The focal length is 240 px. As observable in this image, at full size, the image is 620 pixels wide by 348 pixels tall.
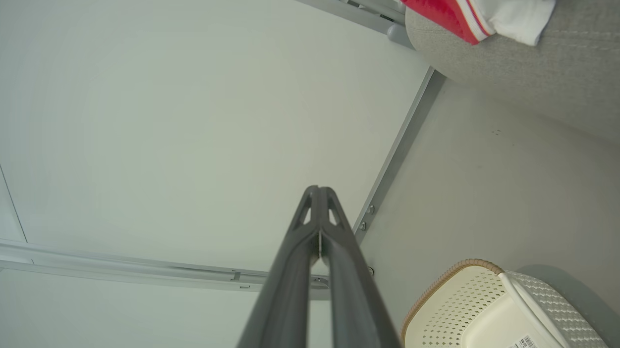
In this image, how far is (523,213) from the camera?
0.429 m

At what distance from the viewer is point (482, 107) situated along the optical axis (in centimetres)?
56.0

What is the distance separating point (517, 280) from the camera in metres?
0.306

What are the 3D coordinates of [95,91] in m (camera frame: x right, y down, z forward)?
(-0.536, -0.208, 0.588)

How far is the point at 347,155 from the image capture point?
30.31 inches

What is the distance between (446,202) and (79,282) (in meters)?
1.084

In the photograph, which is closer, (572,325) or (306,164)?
(572,325)

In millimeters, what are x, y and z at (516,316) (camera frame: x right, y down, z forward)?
(351, 242, 393)

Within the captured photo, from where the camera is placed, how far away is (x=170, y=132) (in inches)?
26.96

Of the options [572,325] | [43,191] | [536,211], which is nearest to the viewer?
[572,325]

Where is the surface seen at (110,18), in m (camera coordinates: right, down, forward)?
(-0.446, -0.348, 0.517)

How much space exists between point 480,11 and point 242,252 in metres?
0.969

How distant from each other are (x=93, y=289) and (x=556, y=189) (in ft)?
3.832

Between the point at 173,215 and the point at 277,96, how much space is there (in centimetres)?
54.4

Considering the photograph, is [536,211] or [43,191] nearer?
[536,211]

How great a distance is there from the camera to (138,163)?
70.8 centimetres

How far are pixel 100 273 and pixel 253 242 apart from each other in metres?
0.477

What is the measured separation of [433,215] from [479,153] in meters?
0.197

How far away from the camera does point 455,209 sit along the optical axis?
1.908 feet

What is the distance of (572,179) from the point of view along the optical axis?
36.4cm

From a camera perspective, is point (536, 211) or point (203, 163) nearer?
point (536, 211)

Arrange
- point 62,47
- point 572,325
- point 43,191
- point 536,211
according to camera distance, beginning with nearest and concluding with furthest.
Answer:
point 572,325 < point 536,211 < point 62,47 < point 43,191

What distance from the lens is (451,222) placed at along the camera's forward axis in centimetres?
58.6
